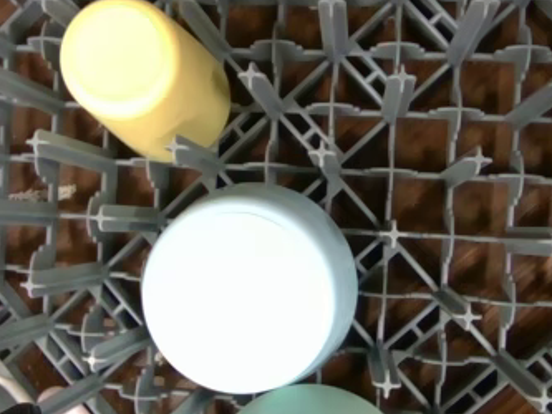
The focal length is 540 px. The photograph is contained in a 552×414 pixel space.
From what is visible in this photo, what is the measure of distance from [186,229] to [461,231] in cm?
17.4

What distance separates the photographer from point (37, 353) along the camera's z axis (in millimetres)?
369

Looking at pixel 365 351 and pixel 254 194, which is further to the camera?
pixel 365 351

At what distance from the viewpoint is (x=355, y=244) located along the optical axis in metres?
0.337

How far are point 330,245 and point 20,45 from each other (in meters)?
0.261

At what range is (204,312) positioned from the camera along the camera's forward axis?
0.266 m

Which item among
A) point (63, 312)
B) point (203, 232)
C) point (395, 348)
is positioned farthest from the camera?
point (63, 312)

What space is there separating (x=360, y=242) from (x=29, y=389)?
0.240 meters

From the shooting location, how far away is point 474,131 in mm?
335

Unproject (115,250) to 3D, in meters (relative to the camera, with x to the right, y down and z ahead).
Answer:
(-0.107, 0.030, 0.365)

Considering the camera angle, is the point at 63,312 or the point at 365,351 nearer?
the point at 365,351

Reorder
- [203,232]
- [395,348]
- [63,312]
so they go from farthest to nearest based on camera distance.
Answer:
[63,312] → [395,348] → [203,232]

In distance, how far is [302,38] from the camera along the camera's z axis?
353mm

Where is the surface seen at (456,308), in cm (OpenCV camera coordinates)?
(10.9, 6.1, 31.5)

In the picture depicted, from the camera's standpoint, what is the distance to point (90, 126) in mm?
375

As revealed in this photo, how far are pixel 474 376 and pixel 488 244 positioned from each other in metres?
0.084

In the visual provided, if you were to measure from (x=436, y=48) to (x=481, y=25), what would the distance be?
0.236ft

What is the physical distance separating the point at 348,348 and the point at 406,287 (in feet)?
0.175

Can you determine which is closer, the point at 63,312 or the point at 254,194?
the point at 254,194

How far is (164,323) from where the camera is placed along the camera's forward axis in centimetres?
27.0

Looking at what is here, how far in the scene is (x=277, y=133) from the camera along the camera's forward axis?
1.146 feet

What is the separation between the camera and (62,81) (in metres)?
0.376

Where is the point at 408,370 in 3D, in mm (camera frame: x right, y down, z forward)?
(84, 104, 332)
